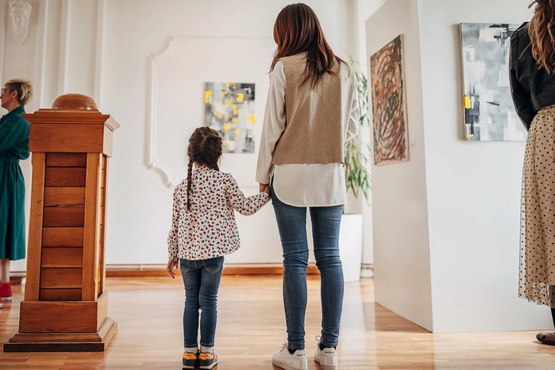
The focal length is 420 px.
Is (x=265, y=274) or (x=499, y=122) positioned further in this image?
(x=265, y=274)

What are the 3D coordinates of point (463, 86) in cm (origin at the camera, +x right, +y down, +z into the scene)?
(93, -49, 210)

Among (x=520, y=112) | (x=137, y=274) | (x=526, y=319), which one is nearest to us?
(x=520, y=112)

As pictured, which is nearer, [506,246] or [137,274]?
[506,246]

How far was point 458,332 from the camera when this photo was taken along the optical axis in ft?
6.63

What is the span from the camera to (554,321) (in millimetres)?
1578

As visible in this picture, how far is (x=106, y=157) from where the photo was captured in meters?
1.93

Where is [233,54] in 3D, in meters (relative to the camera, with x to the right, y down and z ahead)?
(-0.41, -1.23, 3.96)

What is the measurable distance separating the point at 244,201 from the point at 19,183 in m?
1.89

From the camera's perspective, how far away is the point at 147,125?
3855 millimetres

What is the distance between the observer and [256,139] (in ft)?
12.8

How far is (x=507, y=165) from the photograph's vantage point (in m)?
2.10

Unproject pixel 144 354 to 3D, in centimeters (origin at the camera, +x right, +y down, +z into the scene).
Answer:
(-53, 68, 168)

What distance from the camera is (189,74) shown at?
3.93 meters

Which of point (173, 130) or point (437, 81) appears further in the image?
point (173, 130)

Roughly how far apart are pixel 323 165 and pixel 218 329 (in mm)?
1085

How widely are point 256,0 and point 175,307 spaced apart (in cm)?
292

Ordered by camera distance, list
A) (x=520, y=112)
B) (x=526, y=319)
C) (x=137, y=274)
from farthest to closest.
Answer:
(x=137, y=274)
(x=526, y=319)
(x=520, y=112)

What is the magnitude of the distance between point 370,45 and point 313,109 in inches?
58.9

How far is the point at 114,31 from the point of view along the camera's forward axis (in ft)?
12.8

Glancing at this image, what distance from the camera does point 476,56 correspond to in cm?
211

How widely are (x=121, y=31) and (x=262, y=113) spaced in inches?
59.5

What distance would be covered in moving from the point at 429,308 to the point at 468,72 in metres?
1.18
